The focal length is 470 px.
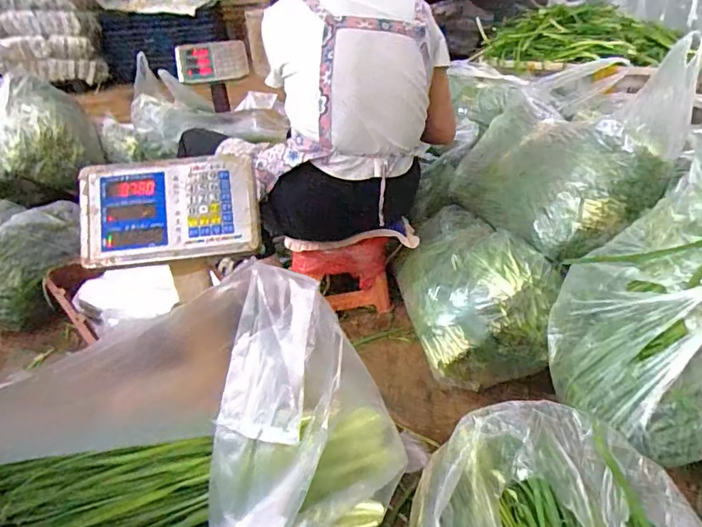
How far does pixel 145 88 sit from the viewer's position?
229.5cm

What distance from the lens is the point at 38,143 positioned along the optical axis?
5.459 ft

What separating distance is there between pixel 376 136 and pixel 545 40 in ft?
2.773

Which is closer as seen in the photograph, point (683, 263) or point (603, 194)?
point (683, 263)

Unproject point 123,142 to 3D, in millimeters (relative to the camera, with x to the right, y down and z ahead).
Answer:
(-896, -477, 1858)

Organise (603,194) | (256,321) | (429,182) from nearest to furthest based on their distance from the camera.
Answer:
(256,321) → (603,194) → (429,182)

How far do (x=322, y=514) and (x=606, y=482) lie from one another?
1.006ft

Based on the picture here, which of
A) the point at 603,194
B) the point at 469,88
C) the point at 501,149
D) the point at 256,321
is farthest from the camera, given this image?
the point at 469,88

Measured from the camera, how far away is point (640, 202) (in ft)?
2.912

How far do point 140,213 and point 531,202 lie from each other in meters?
0.730

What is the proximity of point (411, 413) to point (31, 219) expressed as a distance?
1163mm

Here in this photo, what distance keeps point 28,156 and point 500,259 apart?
1652mm

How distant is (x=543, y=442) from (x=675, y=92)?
30.29 inches

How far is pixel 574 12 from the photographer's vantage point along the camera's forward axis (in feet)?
4.711

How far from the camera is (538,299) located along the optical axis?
0.888 meters

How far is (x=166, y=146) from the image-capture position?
141.1cm

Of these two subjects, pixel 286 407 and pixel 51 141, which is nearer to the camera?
pixel 286 407

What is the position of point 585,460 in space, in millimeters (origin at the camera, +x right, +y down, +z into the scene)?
(266, 223, 536)

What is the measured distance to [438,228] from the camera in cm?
115.2

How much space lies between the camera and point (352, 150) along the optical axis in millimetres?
962

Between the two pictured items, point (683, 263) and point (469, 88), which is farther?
point (469, 88)

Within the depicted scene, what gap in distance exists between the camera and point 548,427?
1.814 feet

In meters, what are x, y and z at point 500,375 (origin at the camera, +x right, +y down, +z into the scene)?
(0.291, 0.219, 0.918)
